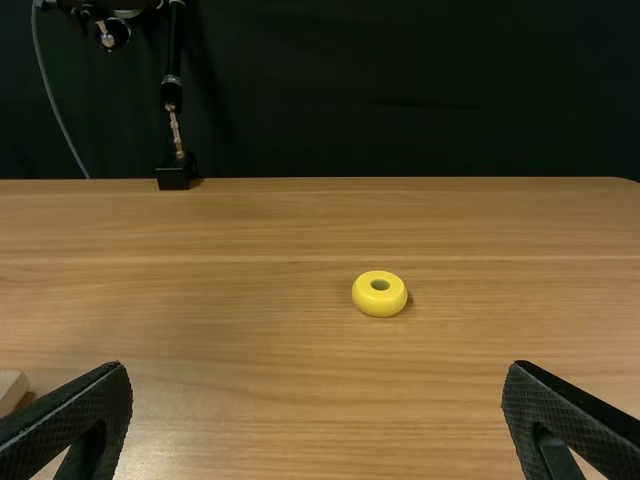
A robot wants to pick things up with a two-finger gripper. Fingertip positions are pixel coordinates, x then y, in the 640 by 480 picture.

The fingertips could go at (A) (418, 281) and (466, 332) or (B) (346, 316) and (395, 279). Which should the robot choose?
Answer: B

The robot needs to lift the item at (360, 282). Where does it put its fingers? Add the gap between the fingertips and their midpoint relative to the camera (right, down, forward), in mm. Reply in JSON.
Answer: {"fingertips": [[340, 296], [418, 304]], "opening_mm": 70, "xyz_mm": [58, 53, 351]}

